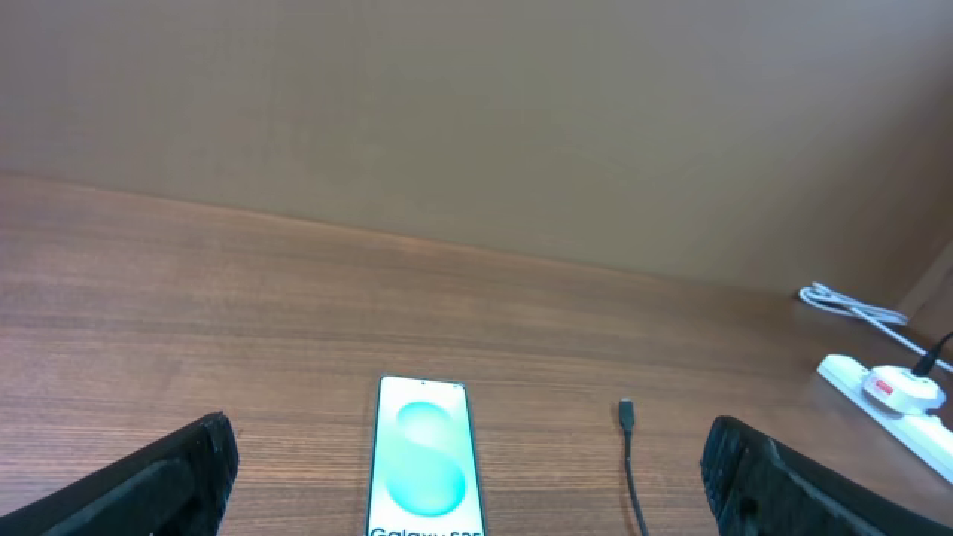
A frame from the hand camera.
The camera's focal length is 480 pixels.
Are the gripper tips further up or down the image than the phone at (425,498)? Up.
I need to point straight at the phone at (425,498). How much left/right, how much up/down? 3.1 centimetres left / 17.8 centimetres down.
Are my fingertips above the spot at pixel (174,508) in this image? Yes.
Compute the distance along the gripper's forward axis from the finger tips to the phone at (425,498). 12.8 centimetres.
